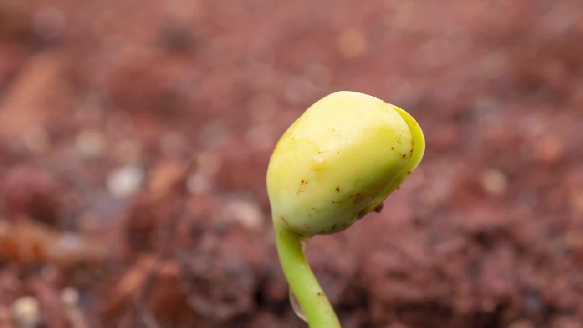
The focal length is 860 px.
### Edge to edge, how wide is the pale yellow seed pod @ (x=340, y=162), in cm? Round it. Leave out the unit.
1

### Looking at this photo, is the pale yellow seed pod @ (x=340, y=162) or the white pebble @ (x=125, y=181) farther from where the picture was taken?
white pebble

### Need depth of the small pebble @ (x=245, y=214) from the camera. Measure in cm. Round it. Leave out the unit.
11

